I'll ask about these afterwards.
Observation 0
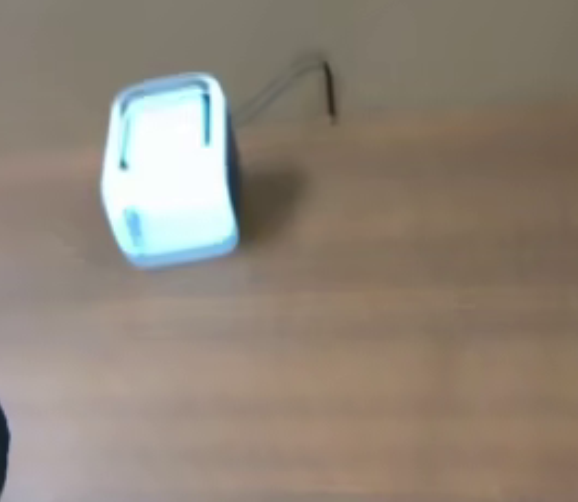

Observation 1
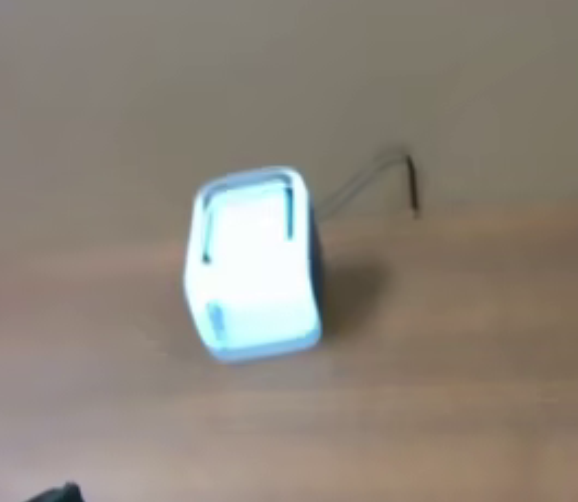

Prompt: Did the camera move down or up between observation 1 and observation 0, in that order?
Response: Down

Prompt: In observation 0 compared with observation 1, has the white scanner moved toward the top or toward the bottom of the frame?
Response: Toward the top

